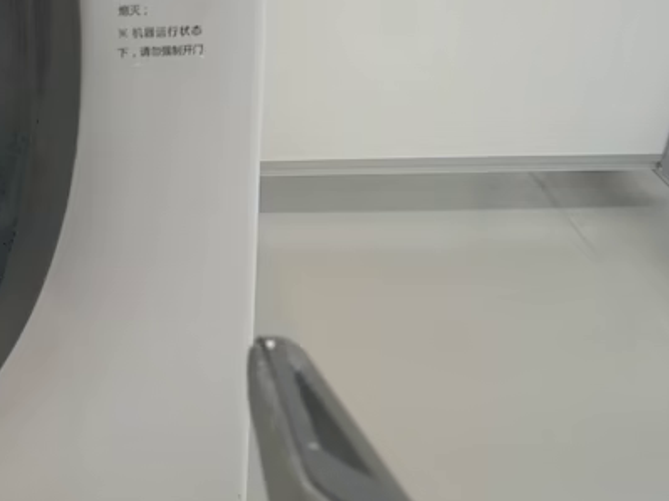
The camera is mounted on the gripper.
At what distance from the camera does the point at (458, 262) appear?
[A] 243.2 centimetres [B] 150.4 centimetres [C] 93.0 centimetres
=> [C]
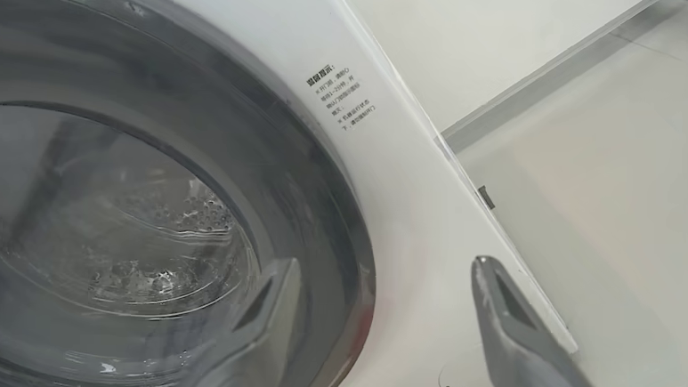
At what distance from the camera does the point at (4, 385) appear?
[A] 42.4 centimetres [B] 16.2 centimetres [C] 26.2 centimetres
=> [A]
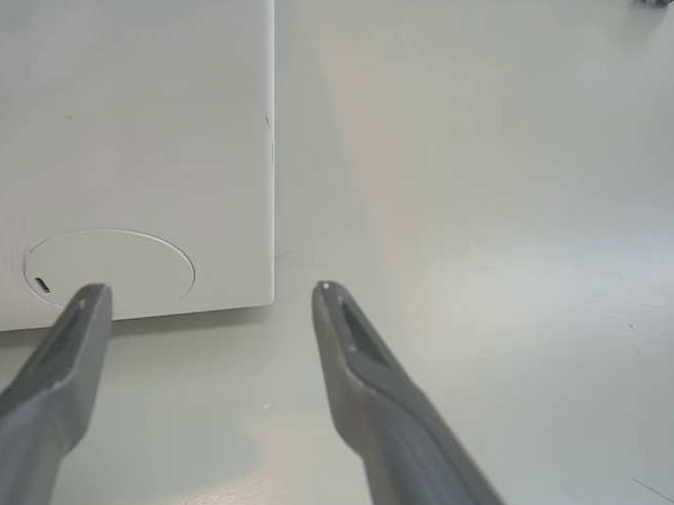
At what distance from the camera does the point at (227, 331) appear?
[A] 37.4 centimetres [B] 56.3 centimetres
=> [A]
